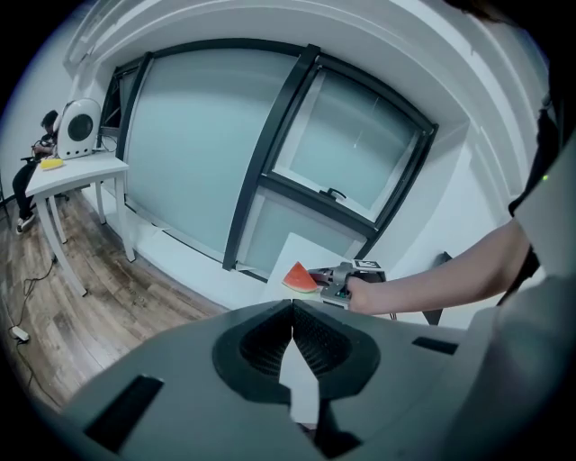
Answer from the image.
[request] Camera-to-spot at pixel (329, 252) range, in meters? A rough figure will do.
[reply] Roughly 0.62 metres.
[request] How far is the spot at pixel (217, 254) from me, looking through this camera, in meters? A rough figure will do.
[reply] Roughly 1.10 metres.
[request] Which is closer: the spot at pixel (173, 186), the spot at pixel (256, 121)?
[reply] The spot at pixel (256, 121).
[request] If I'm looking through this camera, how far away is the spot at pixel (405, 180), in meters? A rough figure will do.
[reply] Roughly 0.67 metres.
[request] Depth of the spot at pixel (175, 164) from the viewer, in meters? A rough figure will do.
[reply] Roughly 0.81 metres.
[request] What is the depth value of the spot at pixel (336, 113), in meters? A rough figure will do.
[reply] Roughly 0.62 metres.
